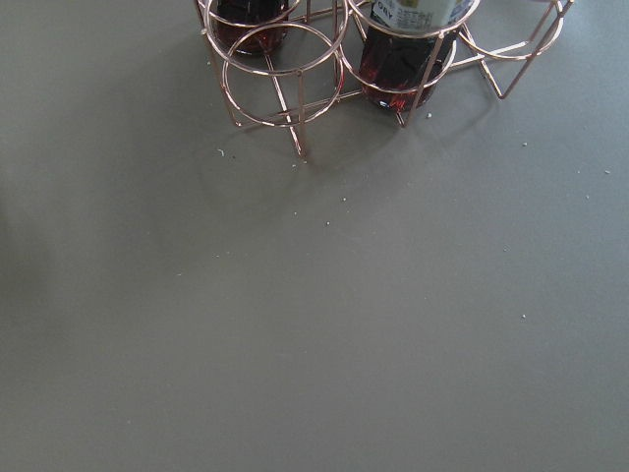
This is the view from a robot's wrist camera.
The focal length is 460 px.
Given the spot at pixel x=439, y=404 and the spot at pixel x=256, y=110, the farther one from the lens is the spot at pixel x=256, y=110.
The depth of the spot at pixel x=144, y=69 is 396 mm.
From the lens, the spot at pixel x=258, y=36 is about 365 mm away.
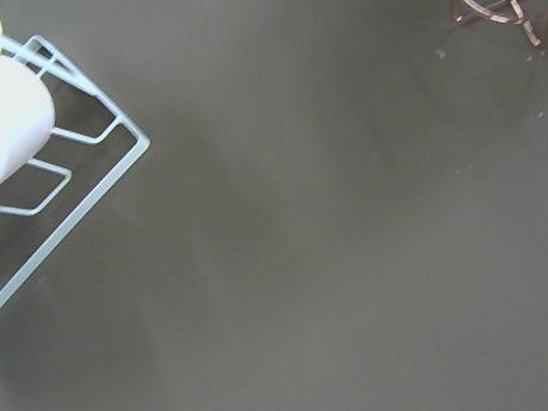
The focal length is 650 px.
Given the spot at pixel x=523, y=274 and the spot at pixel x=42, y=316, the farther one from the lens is the spot at pixel x=42, y=316.
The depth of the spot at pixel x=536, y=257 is 410 mm.
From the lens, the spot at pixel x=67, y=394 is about 489 mm away.
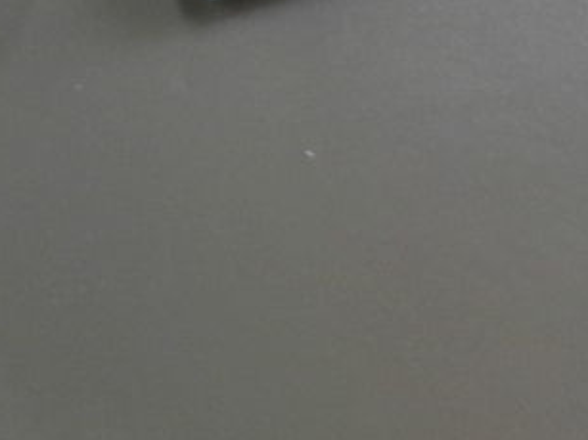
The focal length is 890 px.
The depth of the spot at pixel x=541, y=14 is 212 mm.
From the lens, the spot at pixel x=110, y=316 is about 219 mm away.
